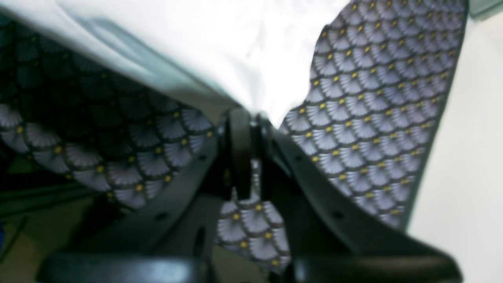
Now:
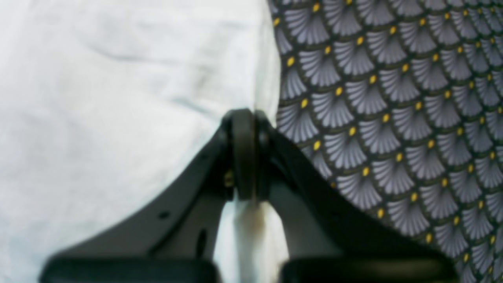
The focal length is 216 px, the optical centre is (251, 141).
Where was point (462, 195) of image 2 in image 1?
[398, 11]
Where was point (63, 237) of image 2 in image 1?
out of view
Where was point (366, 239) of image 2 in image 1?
on the gripper
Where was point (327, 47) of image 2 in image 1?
out of view
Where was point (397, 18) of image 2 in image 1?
out of view
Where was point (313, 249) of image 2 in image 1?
on the gripper
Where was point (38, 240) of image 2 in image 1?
out of view
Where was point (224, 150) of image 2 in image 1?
on the gripper
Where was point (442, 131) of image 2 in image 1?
out of view
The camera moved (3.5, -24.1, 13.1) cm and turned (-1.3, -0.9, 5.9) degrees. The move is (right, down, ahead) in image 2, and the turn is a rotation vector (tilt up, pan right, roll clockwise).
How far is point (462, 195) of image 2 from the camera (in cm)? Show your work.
Match in image 1: (398, 11)
Lens distortion: small
Corrected for the turn = (398, 11) rotated by (1.3, 0.9, -5.9) degrees = (390, -12)
Disparity in y = -12 - 195 = -207 px
Pixels from centre = -12 - 141 = -153 px
Depth = (focal length × move down - pixels from centre × move ahead) / disparity = (216 × (-24.1) - (-153) × 13.1) / (-207) = (-5205.6 - (-2004.3)) / (-207) = -3201.3 / (-207) = 15.5 cm
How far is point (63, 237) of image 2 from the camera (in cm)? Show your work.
Match in image 1: out of view, so can't triangulate
Depth ≈ 11.0 cm
